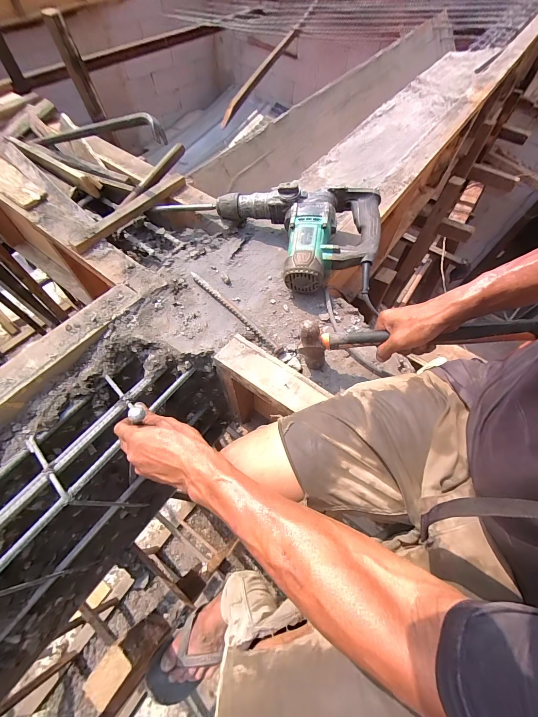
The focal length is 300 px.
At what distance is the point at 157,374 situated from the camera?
56.8 centimetres

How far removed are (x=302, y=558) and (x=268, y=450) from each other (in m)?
0.162

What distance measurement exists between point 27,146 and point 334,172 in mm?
829

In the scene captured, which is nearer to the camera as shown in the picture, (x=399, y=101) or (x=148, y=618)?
(x=148, y=618)

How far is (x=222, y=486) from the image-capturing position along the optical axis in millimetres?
303

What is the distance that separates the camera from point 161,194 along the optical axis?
732 mm

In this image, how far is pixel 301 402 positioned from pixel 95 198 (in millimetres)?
772

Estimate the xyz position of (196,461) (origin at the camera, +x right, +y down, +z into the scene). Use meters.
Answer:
(-0.081, 0.115, 0.331)

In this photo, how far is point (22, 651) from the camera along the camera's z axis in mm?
571

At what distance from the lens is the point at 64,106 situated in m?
1.786

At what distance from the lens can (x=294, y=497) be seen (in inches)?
15.07

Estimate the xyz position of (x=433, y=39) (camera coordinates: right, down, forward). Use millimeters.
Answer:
(919, -1787, 1658)

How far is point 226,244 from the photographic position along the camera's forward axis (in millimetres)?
709

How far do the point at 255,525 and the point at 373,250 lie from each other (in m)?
0.521

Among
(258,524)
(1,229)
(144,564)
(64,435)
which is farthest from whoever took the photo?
(1,229)

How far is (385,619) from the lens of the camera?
7.88 inches

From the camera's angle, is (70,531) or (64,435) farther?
(70,531)

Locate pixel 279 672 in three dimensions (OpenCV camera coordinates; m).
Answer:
(0.012, 0.336, 0.317)

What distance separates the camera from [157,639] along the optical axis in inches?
22.91

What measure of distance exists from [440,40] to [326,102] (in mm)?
1225

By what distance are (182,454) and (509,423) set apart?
1.064 ft

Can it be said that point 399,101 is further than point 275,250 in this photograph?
Yes

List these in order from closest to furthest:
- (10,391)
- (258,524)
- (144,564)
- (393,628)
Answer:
(393,628), (258,524), (10,391), (144,564)
